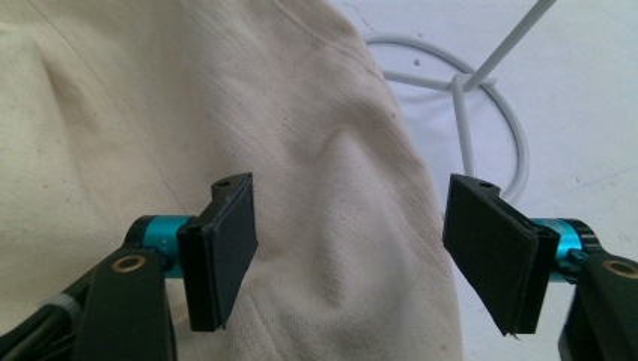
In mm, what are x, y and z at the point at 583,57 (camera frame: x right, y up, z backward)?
(240, 112, -295)

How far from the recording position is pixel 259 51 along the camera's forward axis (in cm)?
11.8

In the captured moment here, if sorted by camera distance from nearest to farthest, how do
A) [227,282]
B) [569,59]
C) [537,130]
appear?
[227,282]
[537,130]
[569,59]

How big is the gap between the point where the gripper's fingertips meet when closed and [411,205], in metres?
0.024

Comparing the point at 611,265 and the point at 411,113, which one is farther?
the point at 411,113

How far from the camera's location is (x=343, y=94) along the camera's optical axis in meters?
0.120

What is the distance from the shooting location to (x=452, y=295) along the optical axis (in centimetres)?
11.1

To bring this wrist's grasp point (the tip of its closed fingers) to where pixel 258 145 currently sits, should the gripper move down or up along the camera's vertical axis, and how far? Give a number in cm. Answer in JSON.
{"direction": "up", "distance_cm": 2.0}

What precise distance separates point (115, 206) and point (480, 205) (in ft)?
0.393

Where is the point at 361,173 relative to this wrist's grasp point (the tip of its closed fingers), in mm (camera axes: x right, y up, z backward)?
(5, 10, 0)

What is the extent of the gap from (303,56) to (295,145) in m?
0.034

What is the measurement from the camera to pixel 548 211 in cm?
18.7

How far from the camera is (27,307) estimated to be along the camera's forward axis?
0.081 m

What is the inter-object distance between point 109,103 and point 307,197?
0.320 feet

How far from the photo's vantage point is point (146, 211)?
118 millimetres

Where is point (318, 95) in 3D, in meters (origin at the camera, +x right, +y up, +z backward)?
(0.000, 0.032, -0.123)

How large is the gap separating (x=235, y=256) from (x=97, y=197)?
0.074m

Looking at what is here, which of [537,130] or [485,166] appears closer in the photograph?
[485,166]

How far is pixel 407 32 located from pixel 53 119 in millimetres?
223

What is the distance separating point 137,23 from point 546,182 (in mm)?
237

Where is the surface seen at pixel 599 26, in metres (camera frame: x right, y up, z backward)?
(0.294, 0.162, -0.340)

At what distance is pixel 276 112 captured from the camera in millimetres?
123

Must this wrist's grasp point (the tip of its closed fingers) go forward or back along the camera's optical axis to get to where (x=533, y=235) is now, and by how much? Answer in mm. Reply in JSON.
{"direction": "back", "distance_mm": 47}

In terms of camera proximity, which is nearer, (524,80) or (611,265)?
(611,265)

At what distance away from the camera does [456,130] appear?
0.663 ft

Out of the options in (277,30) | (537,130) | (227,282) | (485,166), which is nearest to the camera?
(227,282)

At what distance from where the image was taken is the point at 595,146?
231 millimetres
